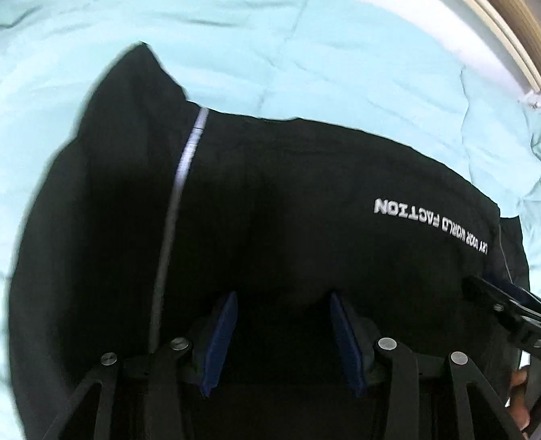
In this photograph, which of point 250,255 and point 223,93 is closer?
point 250,255

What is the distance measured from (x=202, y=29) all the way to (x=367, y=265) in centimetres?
29.1

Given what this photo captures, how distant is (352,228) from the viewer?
0.13 metres

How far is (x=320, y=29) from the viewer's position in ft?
0.90

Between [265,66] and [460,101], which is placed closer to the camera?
[265,66]

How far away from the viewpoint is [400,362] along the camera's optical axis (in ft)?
0.19

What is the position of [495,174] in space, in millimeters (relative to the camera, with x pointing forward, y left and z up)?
(326, -436, 97)

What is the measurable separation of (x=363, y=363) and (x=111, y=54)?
300 millimetres

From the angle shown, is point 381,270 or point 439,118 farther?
point 439,118

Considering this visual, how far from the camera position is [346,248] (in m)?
0.13

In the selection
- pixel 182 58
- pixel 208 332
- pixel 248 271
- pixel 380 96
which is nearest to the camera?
pixel 208 332

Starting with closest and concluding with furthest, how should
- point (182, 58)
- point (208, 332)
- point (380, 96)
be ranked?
point (208, 332)
point (182, 58)
point (380, 96)

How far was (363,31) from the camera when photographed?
0.29 m

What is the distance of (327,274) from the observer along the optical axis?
12.4 centimetres

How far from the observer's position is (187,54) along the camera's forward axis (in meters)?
0.20

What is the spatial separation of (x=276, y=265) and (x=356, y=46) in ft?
1.12

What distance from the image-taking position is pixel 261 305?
0.398 ft

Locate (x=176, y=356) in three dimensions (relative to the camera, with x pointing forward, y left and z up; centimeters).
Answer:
(6.6, 3.0, -4.3)

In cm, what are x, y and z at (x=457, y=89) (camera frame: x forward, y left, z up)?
(32.3, -35.2, 25.7)

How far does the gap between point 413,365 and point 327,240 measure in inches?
3.13

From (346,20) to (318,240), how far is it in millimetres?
385

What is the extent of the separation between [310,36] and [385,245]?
296 millimetres

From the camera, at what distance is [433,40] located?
33.2cm
